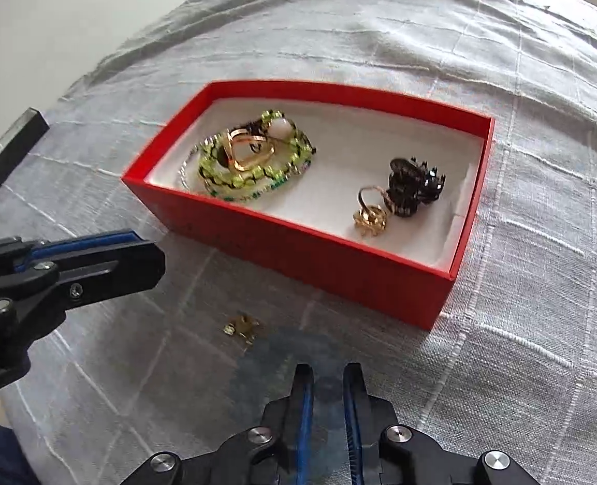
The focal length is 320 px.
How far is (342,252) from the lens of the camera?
110 millimetres

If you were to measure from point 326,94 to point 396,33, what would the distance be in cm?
22.8

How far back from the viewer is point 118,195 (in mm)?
249

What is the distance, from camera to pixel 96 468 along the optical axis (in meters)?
0.13

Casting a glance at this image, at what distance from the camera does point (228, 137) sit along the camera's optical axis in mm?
153

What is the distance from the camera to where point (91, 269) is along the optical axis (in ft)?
0.30

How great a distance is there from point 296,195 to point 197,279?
8.0cm

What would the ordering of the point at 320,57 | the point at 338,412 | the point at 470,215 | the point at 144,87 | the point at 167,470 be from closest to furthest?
1. the point at 167,470
2. the point at 470,215
3. the point at 338,412
4. the point at 320,57
5. the point at 144,87

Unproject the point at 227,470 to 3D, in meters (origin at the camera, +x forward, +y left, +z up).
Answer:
(0.059, 0.018, -0.051)

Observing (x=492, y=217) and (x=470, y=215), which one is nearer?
(x=470, y=215)

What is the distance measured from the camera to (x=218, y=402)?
5.55 inches

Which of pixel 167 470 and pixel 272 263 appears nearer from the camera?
pixel 167 470

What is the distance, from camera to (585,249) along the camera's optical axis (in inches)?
5.27

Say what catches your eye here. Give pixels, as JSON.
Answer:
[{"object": "pale blue bead bracelet", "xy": [287, 348]}]

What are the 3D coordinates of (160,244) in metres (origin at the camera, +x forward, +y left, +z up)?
(0.203, 0.093, 0.001)

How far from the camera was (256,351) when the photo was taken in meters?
0.15

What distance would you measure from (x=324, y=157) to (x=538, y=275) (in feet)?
0.42

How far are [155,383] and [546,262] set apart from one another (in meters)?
0.23
